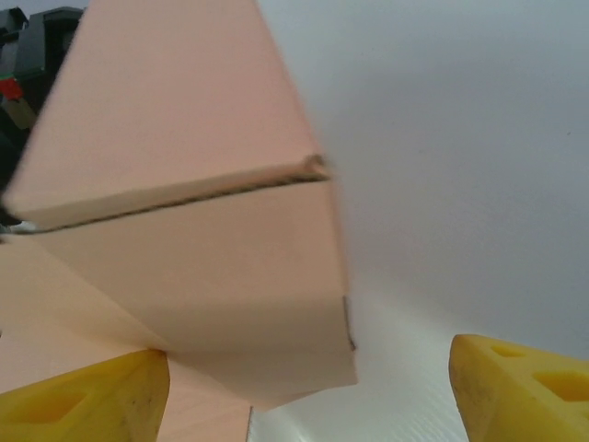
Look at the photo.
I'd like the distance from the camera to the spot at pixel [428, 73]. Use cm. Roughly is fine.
27 cm
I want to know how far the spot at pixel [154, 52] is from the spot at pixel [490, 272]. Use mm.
195 mm
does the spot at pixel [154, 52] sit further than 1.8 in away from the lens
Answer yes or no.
Yes
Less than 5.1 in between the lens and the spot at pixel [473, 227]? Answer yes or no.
No
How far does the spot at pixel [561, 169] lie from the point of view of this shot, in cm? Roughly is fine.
20 cm
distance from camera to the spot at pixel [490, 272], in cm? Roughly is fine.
20 cm
